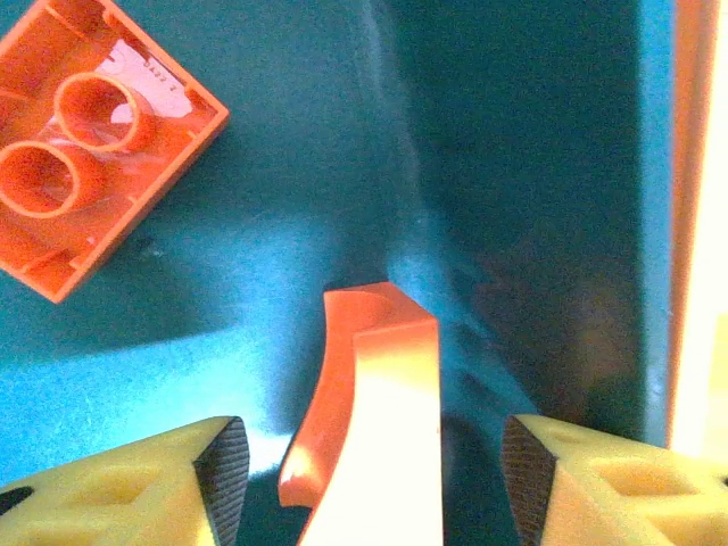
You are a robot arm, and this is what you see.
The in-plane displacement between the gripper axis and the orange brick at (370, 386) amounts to 1 millimetre left and 13 millimetres up.
